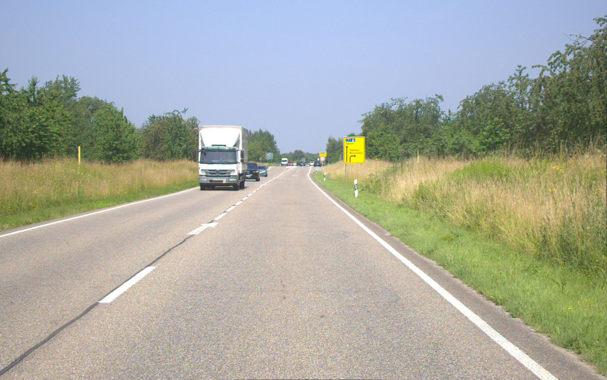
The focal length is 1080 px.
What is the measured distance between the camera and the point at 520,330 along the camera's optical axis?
10230mm

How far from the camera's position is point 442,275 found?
15.1 meters

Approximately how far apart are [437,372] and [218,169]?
5609 cm

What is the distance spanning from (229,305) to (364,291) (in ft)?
6.69

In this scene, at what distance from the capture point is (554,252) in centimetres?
1770

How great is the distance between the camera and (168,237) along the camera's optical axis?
21.7 meters

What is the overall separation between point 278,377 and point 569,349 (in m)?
2.76

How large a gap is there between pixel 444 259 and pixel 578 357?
8456 mm

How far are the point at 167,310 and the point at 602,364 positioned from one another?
475 cm

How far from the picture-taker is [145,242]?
67.4 feet

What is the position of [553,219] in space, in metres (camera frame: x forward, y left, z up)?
(17.91, -4.17, -0.54)

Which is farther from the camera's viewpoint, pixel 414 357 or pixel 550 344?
pixel 550 344

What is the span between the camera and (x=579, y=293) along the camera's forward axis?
12.8 metres

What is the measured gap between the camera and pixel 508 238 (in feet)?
71.4

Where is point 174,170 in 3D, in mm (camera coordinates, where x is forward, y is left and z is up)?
(79244, 9279, 1132)

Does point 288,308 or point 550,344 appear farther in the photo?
point 288,308

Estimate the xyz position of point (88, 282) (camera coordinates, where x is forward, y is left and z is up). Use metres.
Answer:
(13.81, 2.72, -1.21)

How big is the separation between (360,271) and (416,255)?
2971mm

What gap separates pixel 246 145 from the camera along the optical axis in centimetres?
6426

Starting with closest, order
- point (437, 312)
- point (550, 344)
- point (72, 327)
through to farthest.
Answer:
point (550, 344)
point (72, 327)
point (437, 312)

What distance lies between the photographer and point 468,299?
40.8 ft

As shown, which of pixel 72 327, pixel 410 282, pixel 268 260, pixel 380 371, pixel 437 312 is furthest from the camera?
pixel 268 260

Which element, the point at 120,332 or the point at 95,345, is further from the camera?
the point at 120,332
